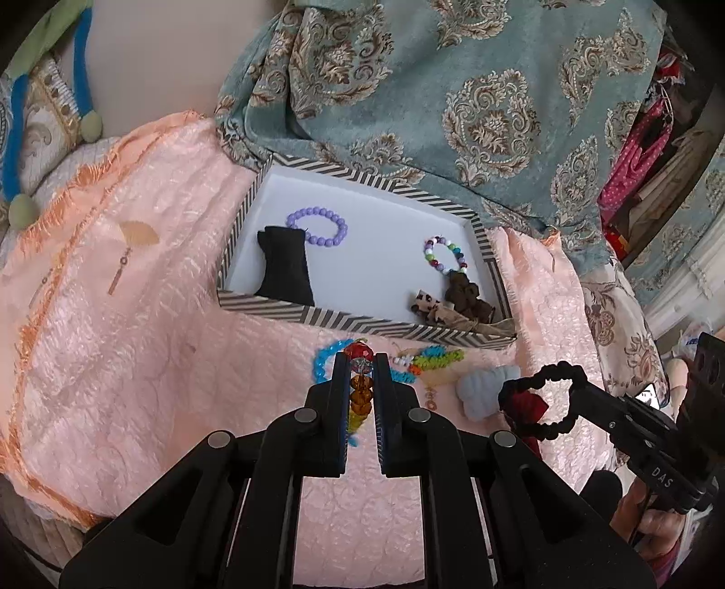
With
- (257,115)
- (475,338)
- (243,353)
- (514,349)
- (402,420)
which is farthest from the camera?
(257,115)

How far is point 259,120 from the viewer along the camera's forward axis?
358 mm

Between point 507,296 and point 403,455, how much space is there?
0.32 m

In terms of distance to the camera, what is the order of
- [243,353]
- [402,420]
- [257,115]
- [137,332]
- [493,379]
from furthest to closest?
1. [257,115]
2. [493,379]
3. [243,353]
4. [137,332]
5. [402,420]

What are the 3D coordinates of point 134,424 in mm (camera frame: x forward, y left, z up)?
(150, 177, -101)

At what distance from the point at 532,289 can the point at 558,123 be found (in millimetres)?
334

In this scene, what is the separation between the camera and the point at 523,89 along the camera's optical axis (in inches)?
13.79

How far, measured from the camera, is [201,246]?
247 millimetres

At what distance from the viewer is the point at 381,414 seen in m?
0.08

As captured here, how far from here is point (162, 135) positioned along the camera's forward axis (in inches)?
12.87

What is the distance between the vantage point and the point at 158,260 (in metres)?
0.24

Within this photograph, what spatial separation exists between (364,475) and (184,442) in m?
0.15

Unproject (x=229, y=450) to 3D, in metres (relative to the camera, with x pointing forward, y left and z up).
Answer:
(0.062, 0.035, -0.042)

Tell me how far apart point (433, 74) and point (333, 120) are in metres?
0.19

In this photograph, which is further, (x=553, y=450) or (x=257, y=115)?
(x=257, y=115)

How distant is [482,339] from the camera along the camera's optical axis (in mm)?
288

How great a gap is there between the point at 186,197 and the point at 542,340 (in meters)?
0.56

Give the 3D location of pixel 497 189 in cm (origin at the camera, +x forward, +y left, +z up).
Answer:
(47.8, -27.5, 21.4)

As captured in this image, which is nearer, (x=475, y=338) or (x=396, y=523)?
(x=396, y=523)

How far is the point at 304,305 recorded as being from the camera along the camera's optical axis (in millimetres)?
230

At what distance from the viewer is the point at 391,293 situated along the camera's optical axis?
314 mm

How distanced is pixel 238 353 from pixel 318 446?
178 millimetres
